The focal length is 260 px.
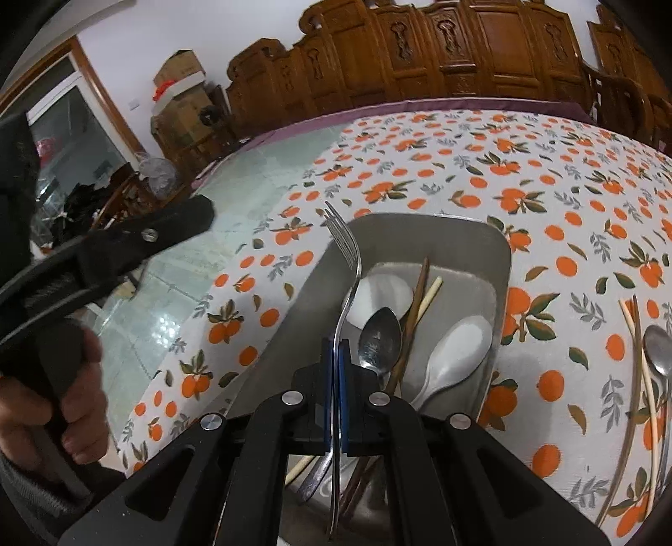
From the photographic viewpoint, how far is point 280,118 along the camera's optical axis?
1343 mm

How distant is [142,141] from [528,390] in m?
2.402

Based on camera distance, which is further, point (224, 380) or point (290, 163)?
point (290, 163)

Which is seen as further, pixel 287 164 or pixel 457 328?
pixel 287 164

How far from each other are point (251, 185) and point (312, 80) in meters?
1.048

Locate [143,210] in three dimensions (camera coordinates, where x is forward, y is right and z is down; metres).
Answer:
(1.173, -1.126, -0.430)

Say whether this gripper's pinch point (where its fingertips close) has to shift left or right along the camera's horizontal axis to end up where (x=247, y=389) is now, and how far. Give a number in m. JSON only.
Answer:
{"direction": "left", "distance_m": 0.052}

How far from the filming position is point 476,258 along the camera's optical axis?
0.164m

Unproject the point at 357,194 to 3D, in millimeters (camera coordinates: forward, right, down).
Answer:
(316, 29, -114)

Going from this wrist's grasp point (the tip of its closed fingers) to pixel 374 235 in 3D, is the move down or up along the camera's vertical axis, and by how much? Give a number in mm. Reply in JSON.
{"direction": "up", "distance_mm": 74}

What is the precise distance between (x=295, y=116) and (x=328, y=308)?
1502 mm

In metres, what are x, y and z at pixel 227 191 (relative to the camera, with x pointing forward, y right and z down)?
(0.567, -0.262, -0.226)

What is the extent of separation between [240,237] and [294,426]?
35.4cm

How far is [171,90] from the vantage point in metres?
1.117

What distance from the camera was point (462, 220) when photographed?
0.152 meters

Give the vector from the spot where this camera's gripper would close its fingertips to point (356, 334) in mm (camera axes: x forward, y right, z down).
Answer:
(60, 15, 2)

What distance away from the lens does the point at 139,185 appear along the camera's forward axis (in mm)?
956

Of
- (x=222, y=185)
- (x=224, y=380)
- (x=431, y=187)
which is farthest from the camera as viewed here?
(x=222, y=185)

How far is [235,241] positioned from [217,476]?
0.366m

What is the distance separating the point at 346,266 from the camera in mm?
203

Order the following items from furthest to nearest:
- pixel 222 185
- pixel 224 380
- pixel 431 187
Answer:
pixel 222 185 → pixel 431 187 → pixel 224 380

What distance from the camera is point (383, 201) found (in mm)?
286

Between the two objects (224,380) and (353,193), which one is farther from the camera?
(353,193)

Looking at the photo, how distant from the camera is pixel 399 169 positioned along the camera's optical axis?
320 mm

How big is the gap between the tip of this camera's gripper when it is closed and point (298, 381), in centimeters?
4.2

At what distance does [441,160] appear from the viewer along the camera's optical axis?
30.0 centimetres

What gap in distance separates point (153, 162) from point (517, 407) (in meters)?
2.057
